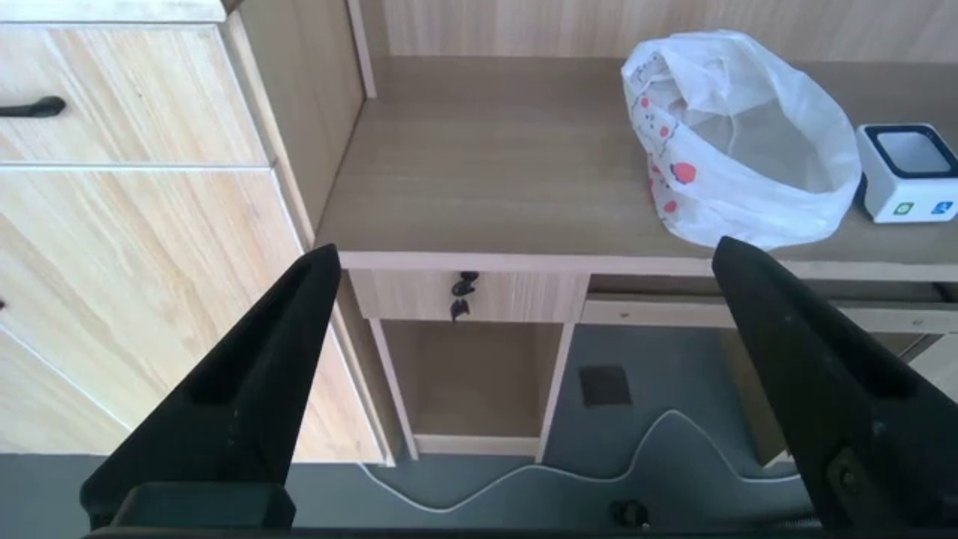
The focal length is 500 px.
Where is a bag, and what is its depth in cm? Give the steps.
Position in the image: (741, 142)
Endpoints: (647, 160), (846, 116)
Size in pixels = sqrt((846 - 647)**2 + (160 - 116)**2) = 204 px
Real size ~ 24.9 cm
Depth = focal length * real size / size in pixels = 500 * 24.9 / 204 = 61.0 cm
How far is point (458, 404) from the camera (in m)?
1.02
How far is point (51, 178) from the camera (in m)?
0.47
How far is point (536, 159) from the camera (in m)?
0.65
